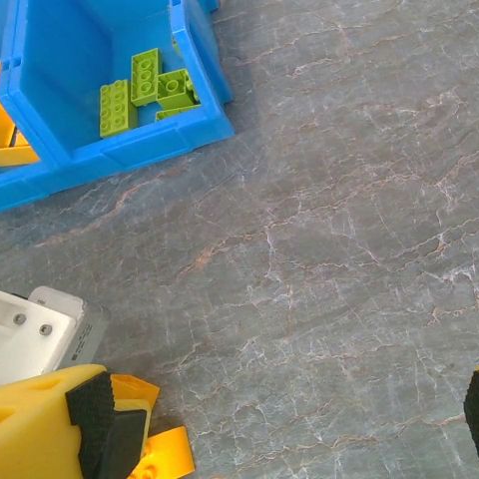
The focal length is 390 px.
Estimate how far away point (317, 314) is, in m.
0.299
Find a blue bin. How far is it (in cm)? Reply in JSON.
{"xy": [65, 47], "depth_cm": 37.2}
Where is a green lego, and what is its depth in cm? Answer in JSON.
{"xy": [118, 114], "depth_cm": 39.1}
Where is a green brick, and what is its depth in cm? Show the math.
Position in the image: (176, 95)
Edge pixels: (169, 72), (177, 107)
Span in the image = √((177 - 169)² + (107 - 72)²) = 36 px
Real span ≈ 3.7 cm
Distance from the camera = focal length × real span / span in the image = 390 × 3.7 / 36 = 40.1 cm
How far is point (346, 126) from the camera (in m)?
0.351
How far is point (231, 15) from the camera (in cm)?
43.5
